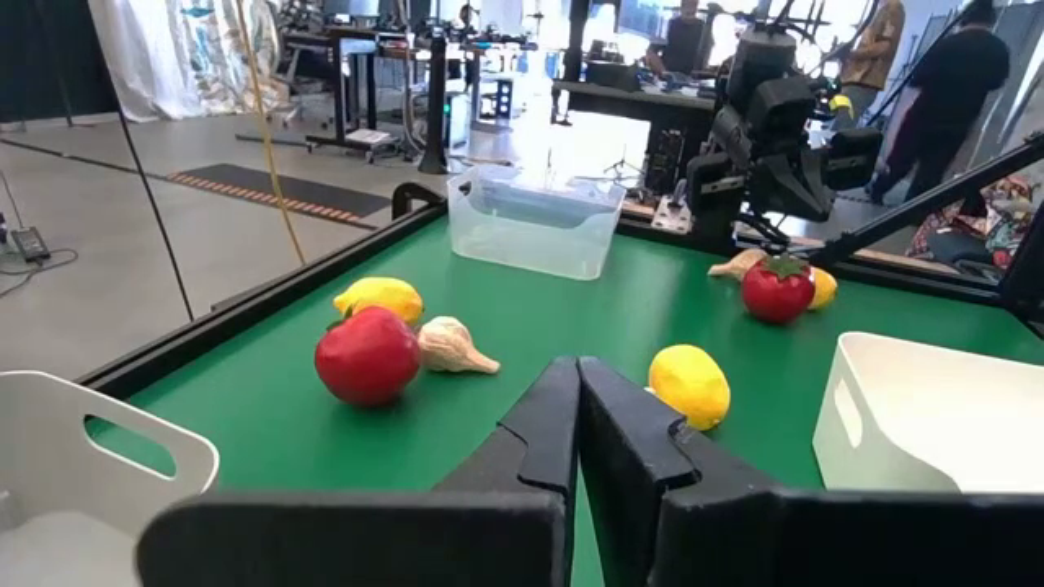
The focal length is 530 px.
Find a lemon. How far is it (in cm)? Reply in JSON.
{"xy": [687, 377], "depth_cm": 36.6}
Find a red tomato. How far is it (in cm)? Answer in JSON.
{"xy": [777, 282], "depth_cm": 51.8}
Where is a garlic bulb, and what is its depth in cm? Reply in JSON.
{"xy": [451, 353], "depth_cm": 39.6}
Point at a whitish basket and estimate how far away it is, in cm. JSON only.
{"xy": [82, 498], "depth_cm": 25.5}
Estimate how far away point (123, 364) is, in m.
0.358
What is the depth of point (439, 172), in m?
4.226
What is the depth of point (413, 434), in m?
0.344
